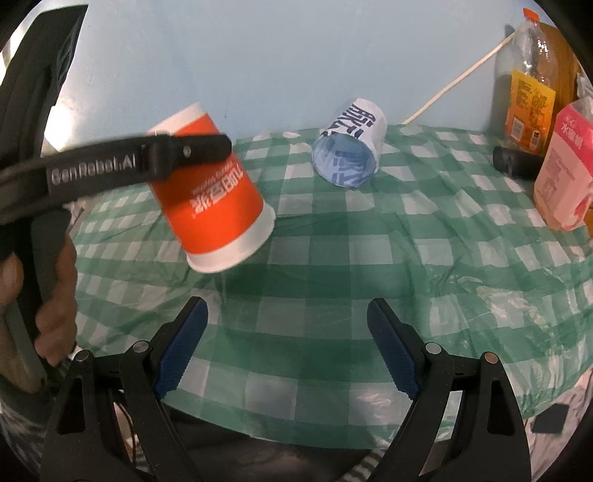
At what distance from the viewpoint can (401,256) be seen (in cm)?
17.2

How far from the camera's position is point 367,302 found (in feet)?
0.51

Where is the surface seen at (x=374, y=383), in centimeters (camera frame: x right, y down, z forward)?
(5.5, 9.1, 11.9)

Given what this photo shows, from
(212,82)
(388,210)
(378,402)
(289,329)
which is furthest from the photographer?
(212,82)

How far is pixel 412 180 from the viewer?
22.3 cm

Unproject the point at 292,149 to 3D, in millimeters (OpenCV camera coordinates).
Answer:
(6, -132, 311)

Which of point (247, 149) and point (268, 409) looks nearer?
point (268, 409)

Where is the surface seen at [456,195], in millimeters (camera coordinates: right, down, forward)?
(178, -49, 194)

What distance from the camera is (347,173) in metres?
0.23

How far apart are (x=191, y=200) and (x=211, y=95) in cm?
29.7

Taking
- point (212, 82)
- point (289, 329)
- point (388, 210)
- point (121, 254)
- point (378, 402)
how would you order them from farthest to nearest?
1. point (212, 82)
2. point (121, 254)
3. point (388, 210)
4. point (289, 329)
5. point (378, 402)

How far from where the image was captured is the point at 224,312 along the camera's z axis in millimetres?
176

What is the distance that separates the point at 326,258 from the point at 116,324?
232 millimetres

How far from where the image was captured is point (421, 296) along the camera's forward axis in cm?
14.6

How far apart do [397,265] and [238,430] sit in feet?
0.56

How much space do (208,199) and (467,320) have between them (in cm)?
19.7

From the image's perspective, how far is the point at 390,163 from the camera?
0.25 m

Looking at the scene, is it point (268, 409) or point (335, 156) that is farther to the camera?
point (335, 156)

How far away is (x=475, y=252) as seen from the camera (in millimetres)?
151

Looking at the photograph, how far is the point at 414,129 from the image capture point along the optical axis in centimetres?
28.9

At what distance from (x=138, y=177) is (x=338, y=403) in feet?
0.53

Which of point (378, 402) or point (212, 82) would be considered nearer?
point (378, 402)

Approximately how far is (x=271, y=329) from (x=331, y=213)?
122 mm
